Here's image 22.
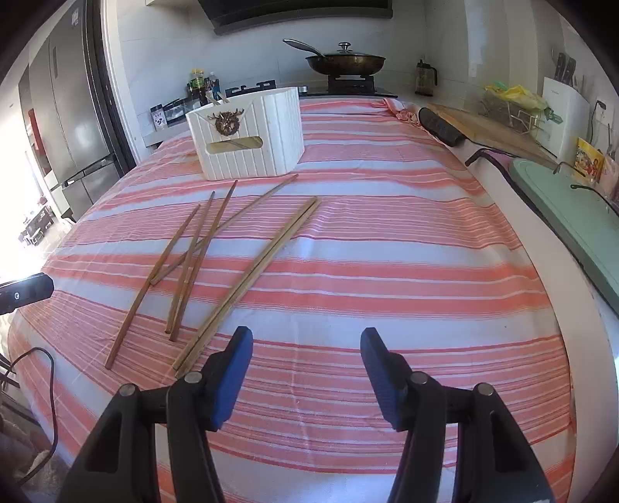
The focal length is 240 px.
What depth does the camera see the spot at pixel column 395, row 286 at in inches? The camera is 7.1 inches from the spot at pixel column 395, row 286.
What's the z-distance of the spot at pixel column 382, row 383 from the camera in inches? It's 3.2 inches away.
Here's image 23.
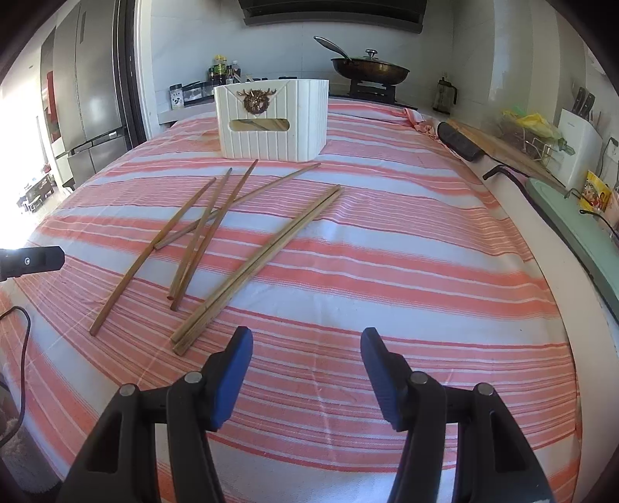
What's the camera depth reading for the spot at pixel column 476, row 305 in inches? That's 5.9 inches.
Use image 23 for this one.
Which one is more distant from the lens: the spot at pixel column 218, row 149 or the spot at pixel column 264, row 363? The spot at pixel column 218, row 149 is deeper.
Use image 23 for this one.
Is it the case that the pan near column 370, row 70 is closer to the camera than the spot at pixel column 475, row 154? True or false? False
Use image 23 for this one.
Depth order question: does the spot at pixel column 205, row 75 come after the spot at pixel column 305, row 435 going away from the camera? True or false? True
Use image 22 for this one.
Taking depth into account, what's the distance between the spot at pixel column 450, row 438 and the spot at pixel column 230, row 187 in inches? Around 14.7 inches.
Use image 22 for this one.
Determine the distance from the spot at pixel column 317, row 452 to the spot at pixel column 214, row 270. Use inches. Straight line: 6.8 inches.
